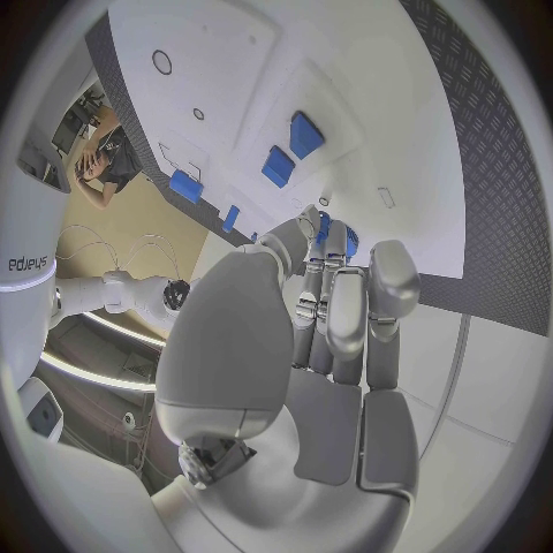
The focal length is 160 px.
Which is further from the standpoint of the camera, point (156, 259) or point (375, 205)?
point (156, 259)

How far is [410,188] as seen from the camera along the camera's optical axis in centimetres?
8.5

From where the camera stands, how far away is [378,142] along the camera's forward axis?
0.241 ft

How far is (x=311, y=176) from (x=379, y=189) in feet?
0.198

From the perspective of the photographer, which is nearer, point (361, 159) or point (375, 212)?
point (361, 159)

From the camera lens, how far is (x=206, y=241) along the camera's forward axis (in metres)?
2.245

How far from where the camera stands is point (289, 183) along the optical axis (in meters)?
0.141

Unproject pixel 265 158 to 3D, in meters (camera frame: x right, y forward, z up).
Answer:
(-0.012, 0.126, 0.087)

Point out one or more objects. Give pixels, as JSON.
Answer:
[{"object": "small blue peg", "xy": [347, 241]}]

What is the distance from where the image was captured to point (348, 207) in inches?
5.47

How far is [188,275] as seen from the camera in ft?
7.344

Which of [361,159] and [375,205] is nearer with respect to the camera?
[361,159]

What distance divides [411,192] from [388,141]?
1.62 inches

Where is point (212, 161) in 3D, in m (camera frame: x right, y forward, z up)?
(-0.089, 0.177, 0.125)

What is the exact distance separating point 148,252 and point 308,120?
2019 millimetres

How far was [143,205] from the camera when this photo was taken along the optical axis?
1397mm

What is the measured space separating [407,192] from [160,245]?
210.3cm

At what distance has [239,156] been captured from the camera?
0.150 meters
